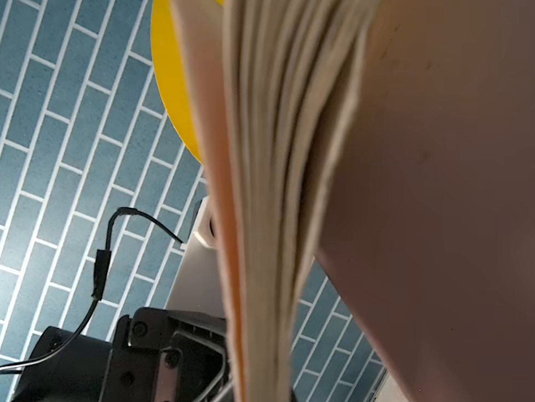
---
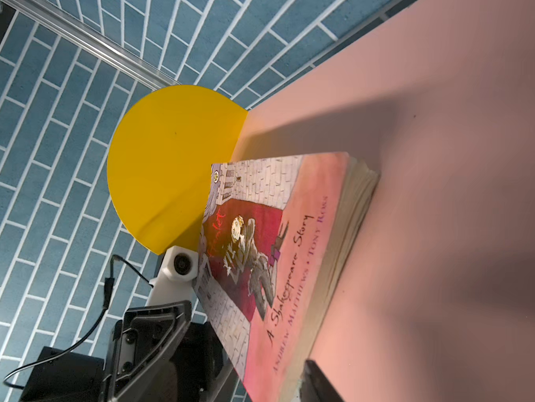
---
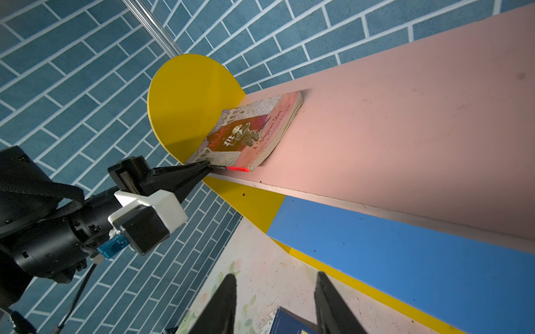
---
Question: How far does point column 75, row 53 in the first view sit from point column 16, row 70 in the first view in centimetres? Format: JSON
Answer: {"answer_cm": 8.5}

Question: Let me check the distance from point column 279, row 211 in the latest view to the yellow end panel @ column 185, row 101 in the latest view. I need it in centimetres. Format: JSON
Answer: {"answer_cm": 34.3}

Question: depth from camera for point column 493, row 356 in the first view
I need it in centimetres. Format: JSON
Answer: {"answer_cm": 8.7}

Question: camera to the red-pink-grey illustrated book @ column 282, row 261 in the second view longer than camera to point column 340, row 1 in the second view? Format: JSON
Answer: {"answer": false}

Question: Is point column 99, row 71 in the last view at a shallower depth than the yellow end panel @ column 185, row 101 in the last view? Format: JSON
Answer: {"answer": false}

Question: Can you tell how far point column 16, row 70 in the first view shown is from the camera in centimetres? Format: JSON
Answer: {"answer_cm": 51.4}

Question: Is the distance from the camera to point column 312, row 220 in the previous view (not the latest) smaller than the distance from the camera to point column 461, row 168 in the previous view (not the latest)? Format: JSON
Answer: {"answer": false}

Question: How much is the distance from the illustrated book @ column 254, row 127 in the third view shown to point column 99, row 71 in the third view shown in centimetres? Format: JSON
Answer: {"answer_cm": 54.2}

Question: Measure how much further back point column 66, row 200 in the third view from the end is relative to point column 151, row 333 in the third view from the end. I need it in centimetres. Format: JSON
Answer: {"answer_cm": 40.1}

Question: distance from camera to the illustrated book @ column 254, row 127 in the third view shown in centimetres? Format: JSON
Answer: {"answer_cm": 27.3}

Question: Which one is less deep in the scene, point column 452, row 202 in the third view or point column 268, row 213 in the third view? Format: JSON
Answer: {"answer": "point column 452, row 202 in the third view"}

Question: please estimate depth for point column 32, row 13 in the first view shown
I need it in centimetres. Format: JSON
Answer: {"answer_cm": 50.0}

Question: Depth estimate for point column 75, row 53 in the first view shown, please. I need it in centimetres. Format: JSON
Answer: {"answer_cm": 52.2}

